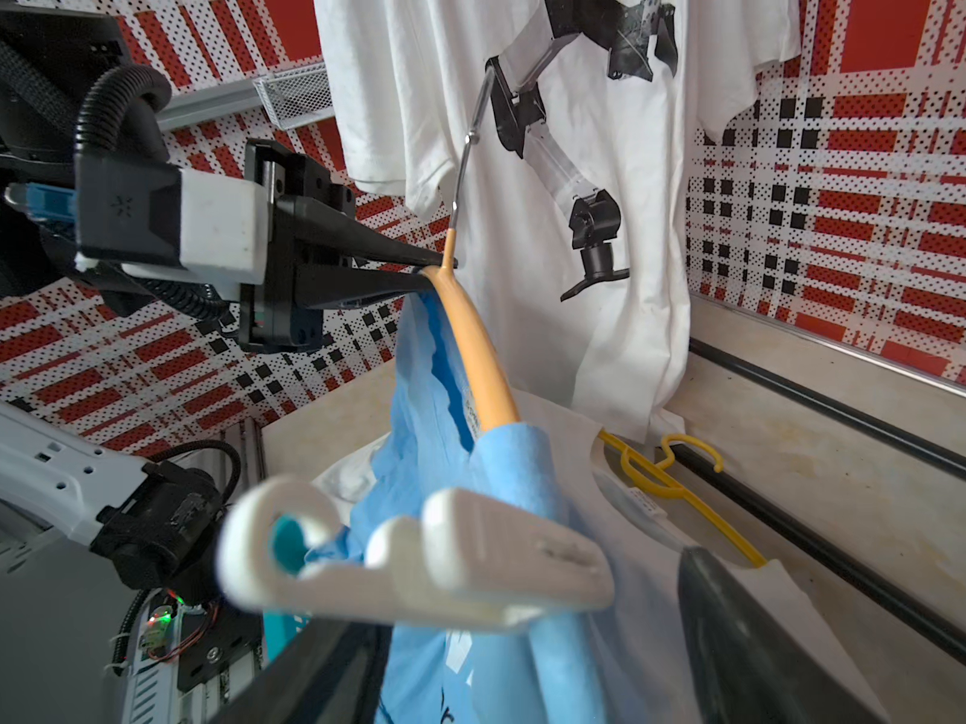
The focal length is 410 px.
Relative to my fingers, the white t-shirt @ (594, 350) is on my right.
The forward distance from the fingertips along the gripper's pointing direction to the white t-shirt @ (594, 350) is 39.7 centimetres.
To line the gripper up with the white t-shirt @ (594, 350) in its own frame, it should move 7.5 centimetres to the right and 13.4 centimetres down.
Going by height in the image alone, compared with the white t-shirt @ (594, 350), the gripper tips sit lower.
